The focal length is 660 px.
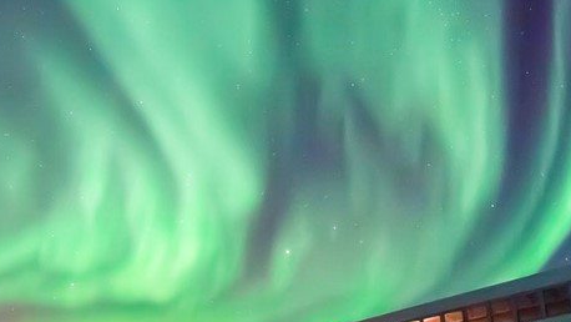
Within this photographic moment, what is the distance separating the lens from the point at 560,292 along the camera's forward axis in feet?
66.8

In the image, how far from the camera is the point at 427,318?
2413cm

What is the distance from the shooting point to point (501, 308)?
71.2 ft

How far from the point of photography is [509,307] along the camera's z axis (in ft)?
70.4

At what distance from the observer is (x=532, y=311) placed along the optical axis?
20780 mm

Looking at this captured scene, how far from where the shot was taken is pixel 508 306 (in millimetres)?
21523

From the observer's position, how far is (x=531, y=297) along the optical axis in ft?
68.8

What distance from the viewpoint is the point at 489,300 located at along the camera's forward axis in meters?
22.2
